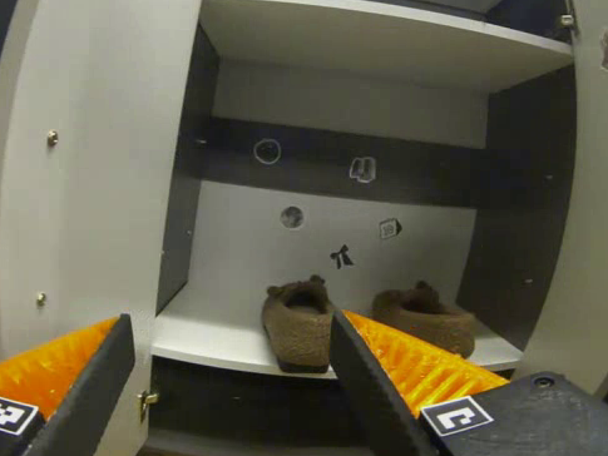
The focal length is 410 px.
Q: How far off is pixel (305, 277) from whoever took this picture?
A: 684 millimeters or so.
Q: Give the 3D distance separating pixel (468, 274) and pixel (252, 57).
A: Just about 580 millimeters.
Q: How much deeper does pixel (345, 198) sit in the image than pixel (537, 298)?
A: I'd say 196 millimeters.
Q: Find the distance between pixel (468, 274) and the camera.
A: Roughly 695 millimeters from the viewpoint.
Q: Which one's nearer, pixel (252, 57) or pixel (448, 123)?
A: Looks like pixel (252, 57).
